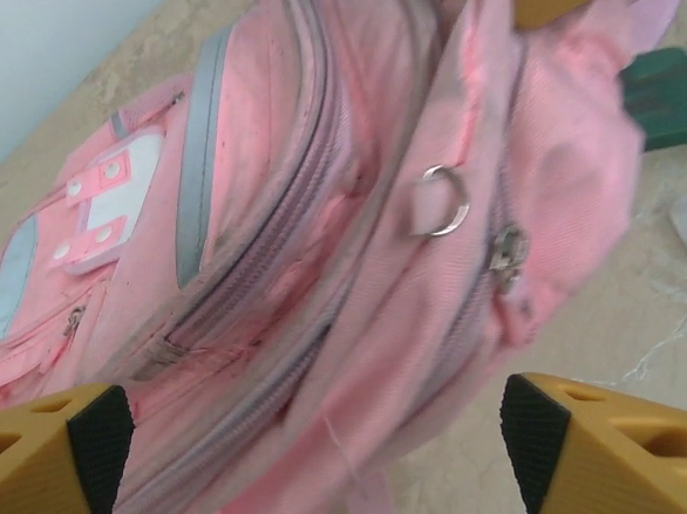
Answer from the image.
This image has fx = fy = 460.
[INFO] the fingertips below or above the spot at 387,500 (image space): Above
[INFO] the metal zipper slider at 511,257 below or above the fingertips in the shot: Above
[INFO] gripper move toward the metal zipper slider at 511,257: Right by 53 millimetres; up by 13 millimetres; forward by 35 millimetres
